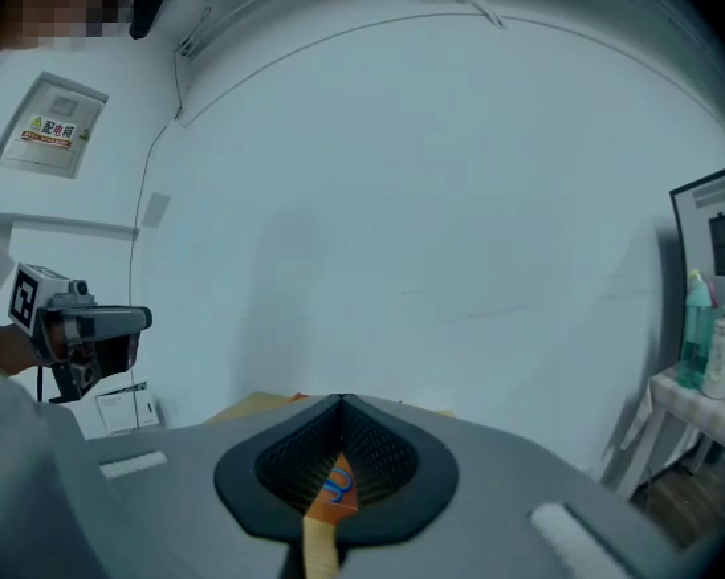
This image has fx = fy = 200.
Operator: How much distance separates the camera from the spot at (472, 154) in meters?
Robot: About 0.423 m
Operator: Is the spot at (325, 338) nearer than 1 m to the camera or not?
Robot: Yes
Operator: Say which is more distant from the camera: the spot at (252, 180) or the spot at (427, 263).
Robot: The spot at (252, 180)
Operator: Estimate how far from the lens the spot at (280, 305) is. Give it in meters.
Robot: About 0.546 m
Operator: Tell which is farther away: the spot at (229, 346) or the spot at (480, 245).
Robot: The spot at (229, 346)
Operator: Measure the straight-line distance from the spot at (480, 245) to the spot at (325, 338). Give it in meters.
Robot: About 0.443 m
